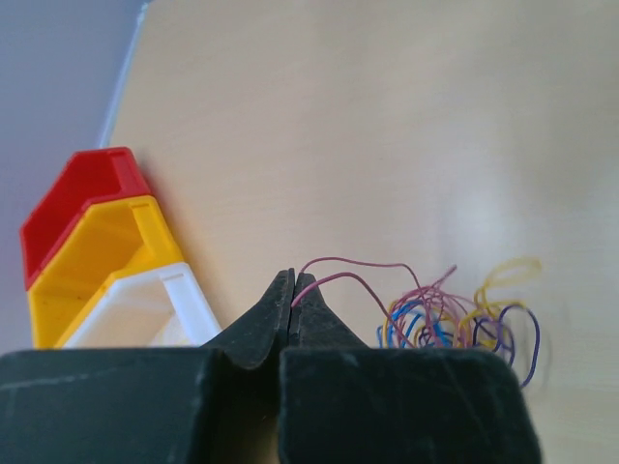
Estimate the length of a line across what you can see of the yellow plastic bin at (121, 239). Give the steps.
Real span ≈ 18.3 cm
Opposite edges: (30, 306), (161, 216)
Apparent span = √((161 - 30)² + (306 - 216)²) = 159 px
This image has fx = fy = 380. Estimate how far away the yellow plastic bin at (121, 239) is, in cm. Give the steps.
Depth = focal length × real span / apparent span = 380 × 18.3 / 159 = 43.7 cm
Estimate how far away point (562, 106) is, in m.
0.26
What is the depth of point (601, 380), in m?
0.21
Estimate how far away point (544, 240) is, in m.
0.24
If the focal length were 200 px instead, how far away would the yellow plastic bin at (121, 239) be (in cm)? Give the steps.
Depth = focal length × real span / apparent span = 200 × 18.3 / 159 = 23.0 cm
